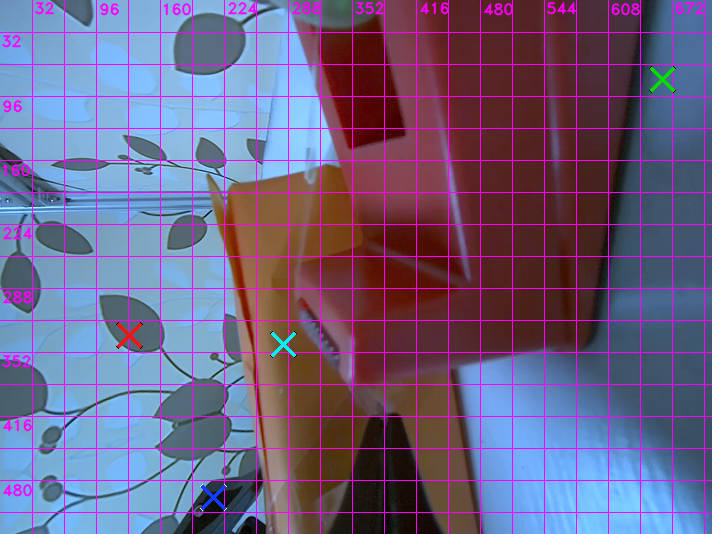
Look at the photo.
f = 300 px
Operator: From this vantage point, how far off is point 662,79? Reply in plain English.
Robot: Point 662,79 lies at roughly 5.4 cm from the camera.
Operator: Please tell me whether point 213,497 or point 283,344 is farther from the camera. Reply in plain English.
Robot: Between point 213,497 and point 283,344, the greater distance from the camera belongs to point 213,497.
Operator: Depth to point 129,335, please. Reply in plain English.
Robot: Point 129,335 lies at roughly 69.5 cm from the camera.
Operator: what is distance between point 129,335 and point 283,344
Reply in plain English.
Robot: A straight line from point 129,335 to point 283,344 would be 75.5 cm long.
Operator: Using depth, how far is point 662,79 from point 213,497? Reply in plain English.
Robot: The actual distance between point 662,79 and point 213,497 is close to 29.6 cm.
